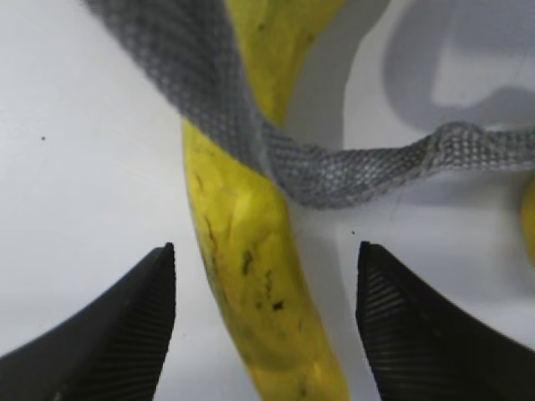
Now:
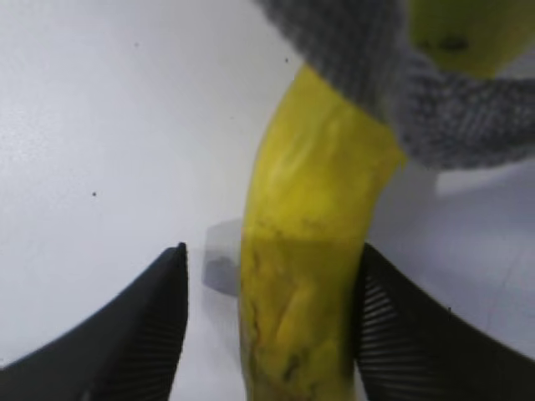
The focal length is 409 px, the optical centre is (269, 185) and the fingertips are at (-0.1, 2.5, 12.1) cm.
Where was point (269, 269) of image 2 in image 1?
[211, 185]
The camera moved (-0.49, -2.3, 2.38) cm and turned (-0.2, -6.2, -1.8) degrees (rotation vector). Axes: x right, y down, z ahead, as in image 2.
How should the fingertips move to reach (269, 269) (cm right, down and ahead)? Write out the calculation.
In image 1: (211, 185)
Lens distortion: small
Without the rotation = (211, 185) rotated by (0.2, 6.2, 1.8) degrees = (256, 182)
Shift in y = 182 - 269 = -87 px
Pixels from centre = 182 - 185 = -3 px
Depth = (focal length * move down - pixels from centre * move ahead) / shift = (409 * (-2.3) - (-3) * 2.38) / (-87) = (-940.7 - (-7.14)) / (-87) = -933.56 / (-87) = 10.7 cm
Right of the camera = (x - centre x) * depth / focal length = (269 - 269) * 10.7 / 409 = 0.0 cm
Down from the camera = (y - centre y) * depth / focal length = (269 - 185) * 10.7 / 409 = 2.2 cm
Offset = (right, down, depth) - fingertips = (0.0, 2.2, 10.7) - (-0.1, 2.5, 12.1) = (0.1, -0.3, -1.4) cm
Would the fingertips close on that exact spot? yes
